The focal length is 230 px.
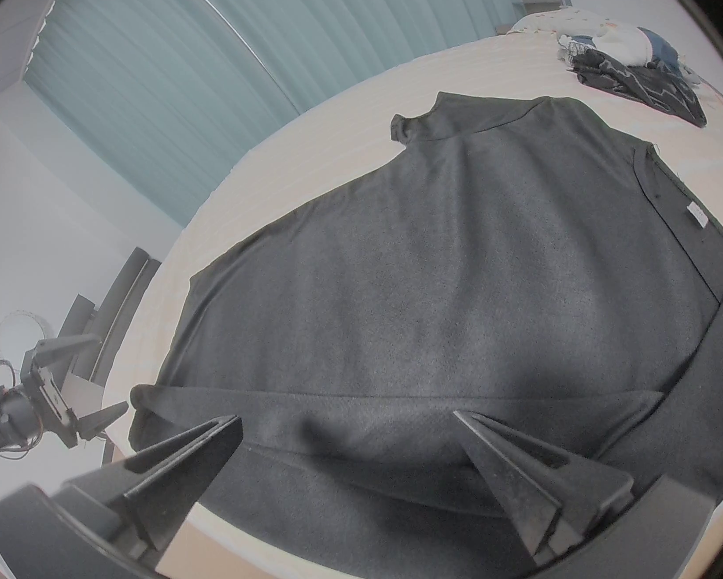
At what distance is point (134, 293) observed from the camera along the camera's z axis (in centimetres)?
141.7

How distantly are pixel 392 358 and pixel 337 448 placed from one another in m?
0.057

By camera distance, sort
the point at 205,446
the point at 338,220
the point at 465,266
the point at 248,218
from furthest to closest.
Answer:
1. the point at 248,218
2. the point at 338,220
3. the point at 465,266
4. the point at 205,446

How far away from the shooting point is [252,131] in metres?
1.310

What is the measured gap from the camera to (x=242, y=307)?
218 millimetres

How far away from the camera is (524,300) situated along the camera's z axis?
0.109 metres

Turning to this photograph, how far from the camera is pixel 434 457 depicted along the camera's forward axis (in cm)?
8.0

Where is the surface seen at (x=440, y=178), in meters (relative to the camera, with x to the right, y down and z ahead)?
(0.072, -0.098, 0.190)

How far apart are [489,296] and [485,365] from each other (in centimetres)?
3.9

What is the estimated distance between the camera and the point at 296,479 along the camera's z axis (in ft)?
0.325

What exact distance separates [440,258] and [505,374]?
8.1 cm

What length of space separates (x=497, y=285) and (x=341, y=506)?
0.141 m

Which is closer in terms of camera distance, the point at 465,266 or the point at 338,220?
the point at 465,266

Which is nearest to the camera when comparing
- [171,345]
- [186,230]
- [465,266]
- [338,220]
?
[465,266]

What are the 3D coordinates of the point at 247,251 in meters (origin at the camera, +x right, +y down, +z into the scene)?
(-0.151, -0.053, 0.282)

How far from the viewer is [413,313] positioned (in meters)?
0.134

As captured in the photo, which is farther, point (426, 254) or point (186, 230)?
point (186, 230)

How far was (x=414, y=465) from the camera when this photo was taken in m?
0.082

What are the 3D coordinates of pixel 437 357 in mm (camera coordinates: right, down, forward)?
(40, 35, 113)

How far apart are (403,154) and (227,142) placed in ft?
5.809

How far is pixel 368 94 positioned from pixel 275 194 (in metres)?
0.493

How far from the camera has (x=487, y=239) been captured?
0.457 feet

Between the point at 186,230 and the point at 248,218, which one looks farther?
the point at 186,230
